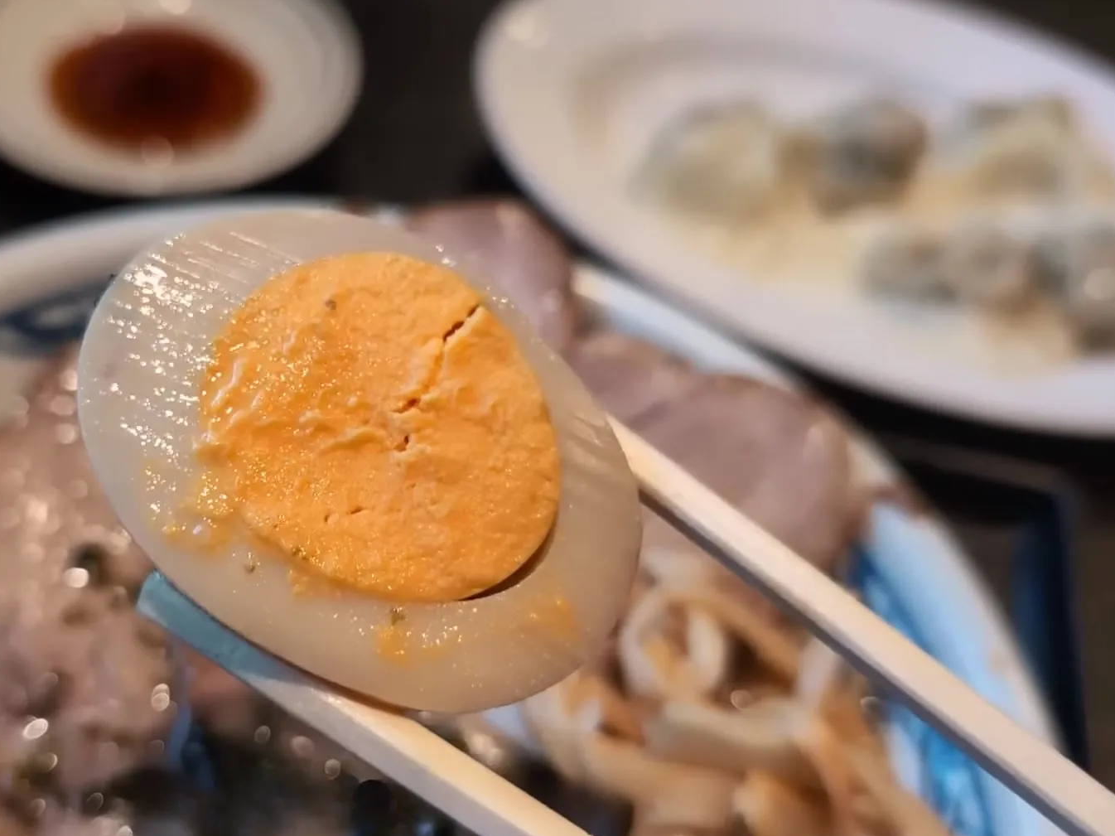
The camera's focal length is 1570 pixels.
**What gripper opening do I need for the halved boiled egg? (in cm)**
About 4 centimeters

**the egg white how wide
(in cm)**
About 4 centimeters

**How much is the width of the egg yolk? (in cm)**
About 3 centimeters

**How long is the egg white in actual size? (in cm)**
About 6 centimeters

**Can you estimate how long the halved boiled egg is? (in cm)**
About 6 centimeters

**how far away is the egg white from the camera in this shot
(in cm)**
About 15 centimeters

